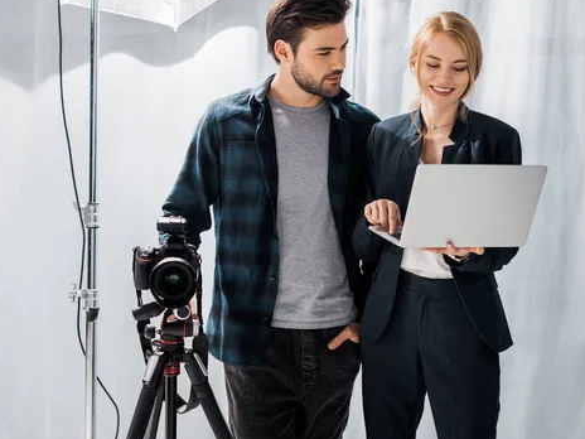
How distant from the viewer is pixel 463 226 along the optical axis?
5.04 feet

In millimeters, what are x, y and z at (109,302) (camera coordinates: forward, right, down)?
(2692, -545, 246)

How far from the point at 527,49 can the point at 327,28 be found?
656 millimetres

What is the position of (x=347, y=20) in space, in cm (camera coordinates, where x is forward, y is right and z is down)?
(231, 14, -51)

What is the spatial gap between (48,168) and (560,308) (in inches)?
60.7

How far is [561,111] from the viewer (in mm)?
2158

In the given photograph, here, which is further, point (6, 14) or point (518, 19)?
point (6, 14)

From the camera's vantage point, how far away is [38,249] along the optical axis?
9.08 feet

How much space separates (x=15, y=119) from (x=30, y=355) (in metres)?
0.73

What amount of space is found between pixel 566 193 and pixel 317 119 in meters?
0.73

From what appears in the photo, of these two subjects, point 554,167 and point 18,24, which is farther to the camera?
point 18,24

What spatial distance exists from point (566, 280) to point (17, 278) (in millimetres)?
1630

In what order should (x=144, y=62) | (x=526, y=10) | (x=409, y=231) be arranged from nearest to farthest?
(x=409, y=231) < (x=526, y=10) < (x=144, y=62)

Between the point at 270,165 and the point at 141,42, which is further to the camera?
the point at 141,42

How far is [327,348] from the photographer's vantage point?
1.79 m

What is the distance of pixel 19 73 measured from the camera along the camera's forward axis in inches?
108

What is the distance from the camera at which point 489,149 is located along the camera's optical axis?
1.66m

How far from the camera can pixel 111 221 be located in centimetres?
268

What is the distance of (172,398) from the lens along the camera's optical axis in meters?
1.63

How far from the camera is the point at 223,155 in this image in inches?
71.2

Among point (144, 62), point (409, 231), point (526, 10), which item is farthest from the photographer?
point (144, 62)

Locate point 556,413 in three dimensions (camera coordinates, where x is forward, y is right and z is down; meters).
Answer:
(2.24, 0.66, 0.48)

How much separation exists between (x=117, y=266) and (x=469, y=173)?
57.2 inches
